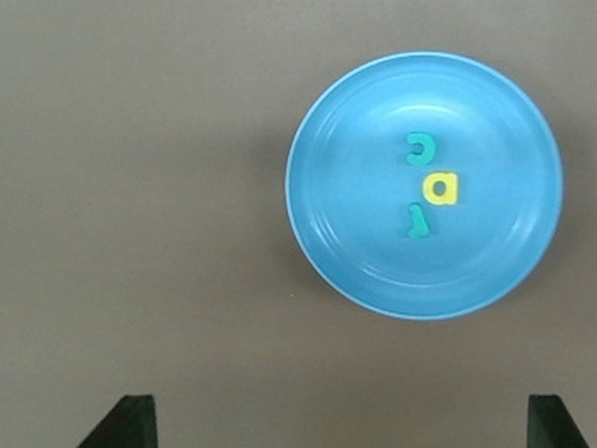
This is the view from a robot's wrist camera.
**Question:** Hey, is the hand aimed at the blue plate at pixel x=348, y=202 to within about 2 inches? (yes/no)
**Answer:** Yes.

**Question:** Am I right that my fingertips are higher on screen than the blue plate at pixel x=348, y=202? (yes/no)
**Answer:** No.

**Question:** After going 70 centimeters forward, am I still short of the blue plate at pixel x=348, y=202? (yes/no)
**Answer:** No.

